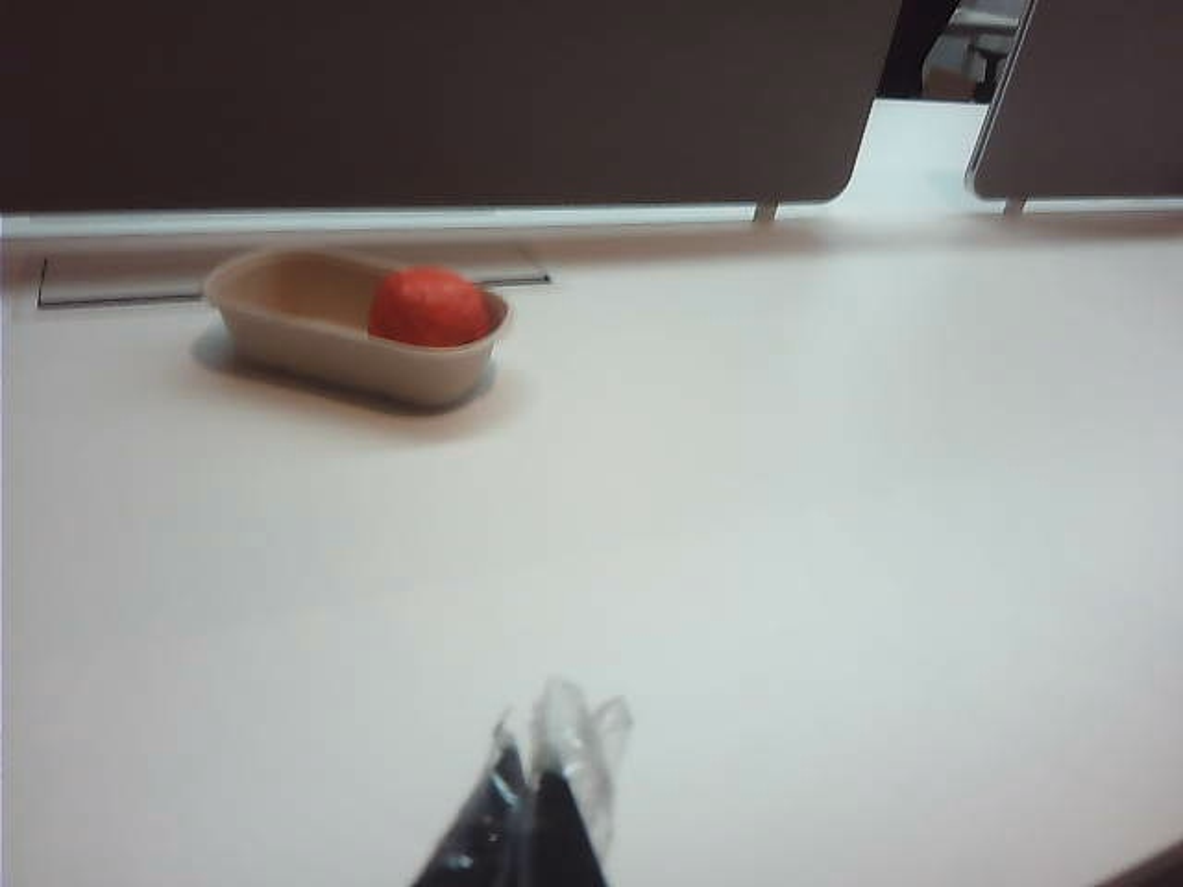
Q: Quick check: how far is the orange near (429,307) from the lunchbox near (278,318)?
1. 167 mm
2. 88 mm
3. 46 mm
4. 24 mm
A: 2. 88 mm
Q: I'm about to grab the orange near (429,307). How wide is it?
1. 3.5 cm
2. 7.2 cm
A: 2. 7.2 cm
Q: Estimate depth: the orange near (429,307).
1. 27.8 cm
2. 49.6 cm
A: 2. 49.6 cm
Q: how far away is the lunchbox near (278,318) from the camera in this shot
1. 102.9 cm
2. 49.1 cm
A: 2. 49.1 cm
